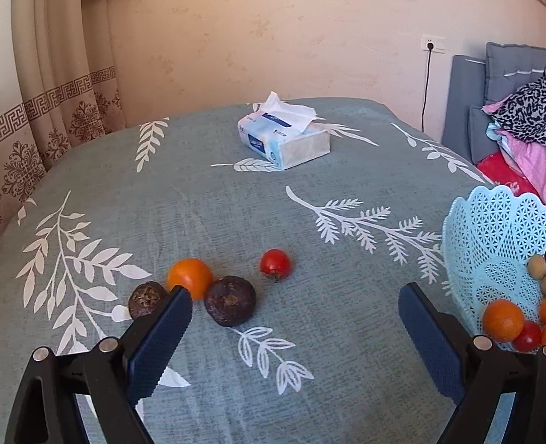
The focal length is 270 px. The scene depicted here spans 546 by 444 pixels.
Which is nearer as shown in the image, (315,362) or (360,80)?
(315,362)

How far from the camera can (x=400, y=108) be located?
1.246 meters

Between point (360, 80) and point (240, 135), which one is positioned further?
point (360, 80)

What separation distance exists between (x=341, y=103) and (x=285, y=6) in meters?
0.705

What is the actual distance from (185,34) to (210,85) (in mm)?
251

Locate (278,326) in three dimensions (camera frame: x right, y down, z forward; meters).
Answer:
(0.003, 0.083, 0.207)

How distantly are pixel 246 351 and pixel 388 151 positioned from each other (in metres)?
0.373

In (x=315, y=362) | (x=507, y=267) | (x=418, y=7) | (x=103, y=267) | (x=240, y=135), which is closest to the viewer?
(x=315, y=362)

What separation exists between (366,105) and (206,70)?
0.737 meters

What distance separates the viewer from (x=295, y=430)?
0.140m

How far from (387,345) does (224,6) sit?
116.9cm

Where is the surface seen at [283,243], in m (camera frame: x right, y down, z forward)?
(0.011, 0.022, 0.275)

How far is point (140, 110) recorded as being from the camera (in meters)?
0.992

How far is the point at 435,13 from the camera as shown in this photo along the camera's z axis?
920 mm

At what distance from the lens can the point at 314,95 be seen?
1.129 m

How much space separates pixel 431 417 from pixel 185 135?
0.524 metres

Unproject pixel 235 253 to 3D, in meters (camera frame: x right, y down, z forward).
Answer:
(-0.037, 0.031, 0.269)

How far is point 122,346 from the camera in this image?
0.070 m

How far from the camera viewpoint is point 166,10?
77.3 cm

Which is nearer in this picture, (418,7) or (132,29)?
(132,29)

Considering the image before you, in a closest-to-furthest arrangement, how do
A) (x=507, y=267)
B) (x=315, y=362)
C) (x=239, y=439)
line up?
(x=239, y=439)
(x=315, y=362)
(x=507, y=267)

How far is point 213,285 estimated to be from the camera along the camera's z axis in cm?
20.8

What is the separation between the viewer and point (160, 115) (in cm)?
103.4
